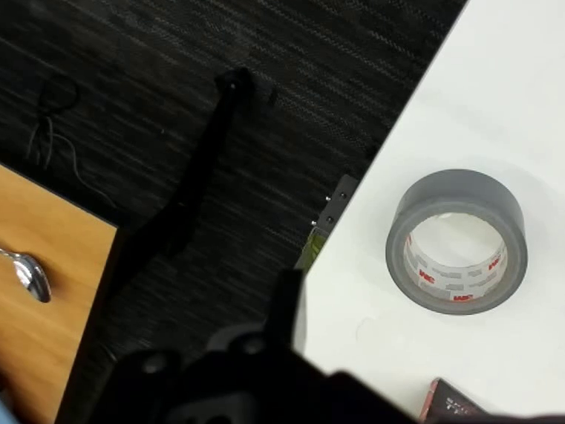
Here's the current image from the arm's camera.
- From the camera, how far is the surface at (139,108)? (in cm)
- 137.0 cm
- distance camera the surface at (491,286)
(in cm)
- 39.4 cm
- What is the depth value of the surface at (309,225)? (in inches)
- 53.7 in
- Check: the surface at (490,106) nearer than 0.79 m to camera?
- yes
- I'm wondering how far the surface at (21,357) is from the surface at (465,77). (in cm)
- 64.6 cm
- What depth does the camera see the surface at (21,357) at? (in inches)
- 29.0 in
